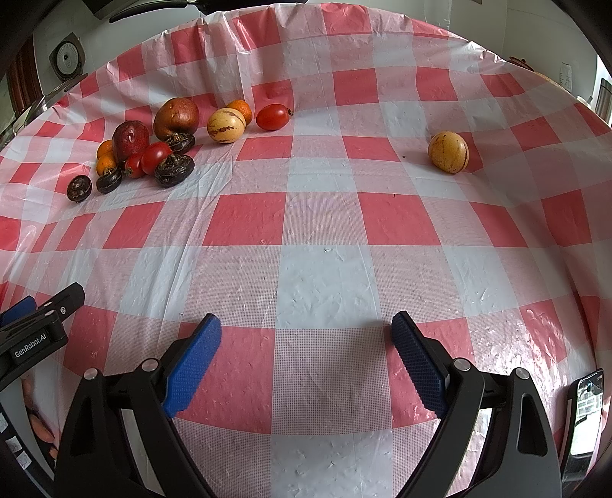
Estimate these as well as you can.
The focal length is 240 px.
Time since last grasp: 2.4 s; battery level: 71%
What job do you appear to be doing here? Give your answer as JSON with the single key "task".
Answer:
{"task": "picking up or sorting fruit and vegetables on a table"}
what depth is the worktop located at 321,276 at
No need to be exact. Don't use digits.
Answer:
One hundred thirty-two millimetres.
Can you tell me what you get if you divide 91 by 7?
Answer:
Dividing 91 by 7 gives 13.
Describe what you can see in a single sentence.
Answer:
An open gripper with blue pads faces a table covered in a red and white checked plastic cloth, with a cluster of assorted fruit or vegetables at the far left and a single yellowish striped one off to the right.
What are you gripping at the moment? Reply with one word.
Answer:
Nothing
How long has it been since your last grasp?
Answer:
It has been 2.4 seconds since my last grasp.
